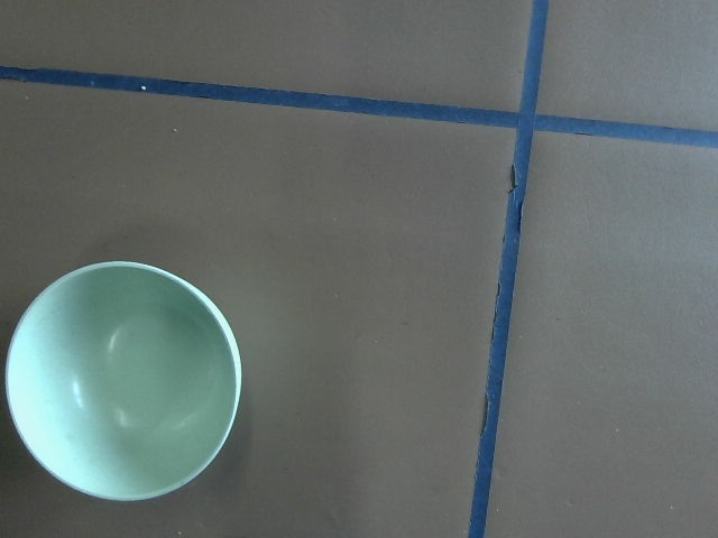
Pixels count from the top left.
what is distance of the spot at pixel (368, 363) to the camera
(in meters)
The depth is 0.34 meters.
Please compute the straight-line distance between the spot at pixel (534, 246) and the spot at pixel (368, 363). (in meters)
That's roughly 0.13 meters.
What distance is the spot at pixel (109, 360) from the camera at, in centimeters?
Around 34 centimeters.
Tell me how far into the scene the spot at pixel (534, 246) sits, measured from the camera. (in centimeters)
The camera is 34 centimeters from the spot at pixel (534, 246).
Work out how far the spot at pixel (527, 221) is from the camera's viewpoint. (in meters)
Roughly 0.34 meters from the viewpoint.
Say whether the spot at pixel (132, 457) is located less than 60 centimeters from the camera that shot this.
yes
